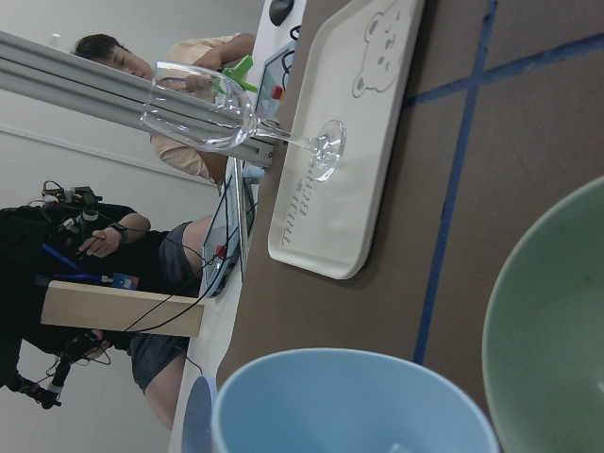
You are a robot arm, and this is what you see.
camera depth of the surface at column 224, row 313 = 1.06 m
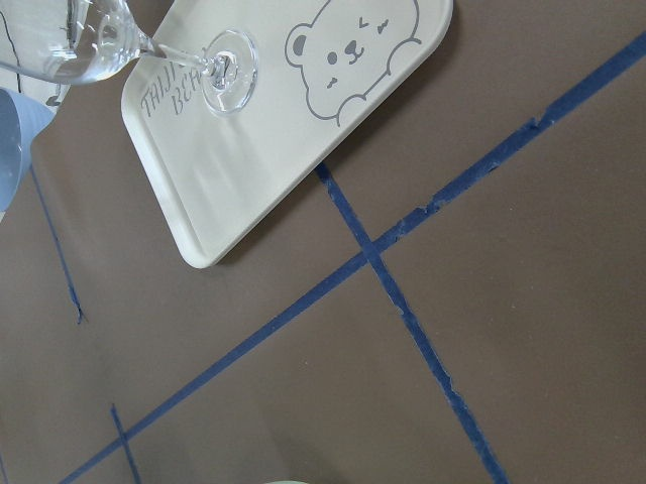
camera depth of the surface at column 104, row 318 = 0.55 m
